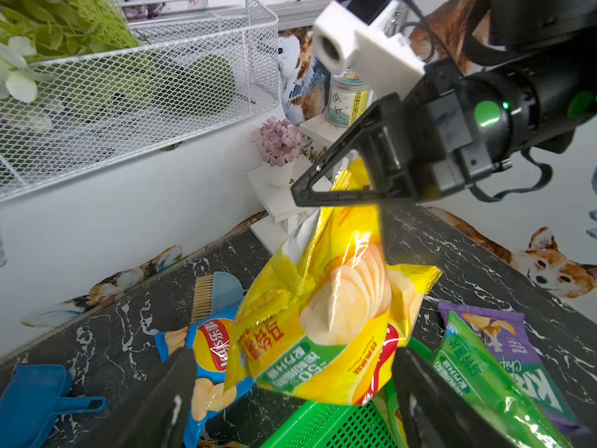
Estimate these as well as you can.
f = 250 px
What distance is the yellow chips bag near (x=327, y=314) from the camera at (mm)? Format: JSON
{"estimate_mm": 179}
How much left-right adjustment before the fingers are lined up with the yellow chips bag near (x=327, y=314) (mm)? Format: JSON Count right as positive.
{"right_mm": 22}
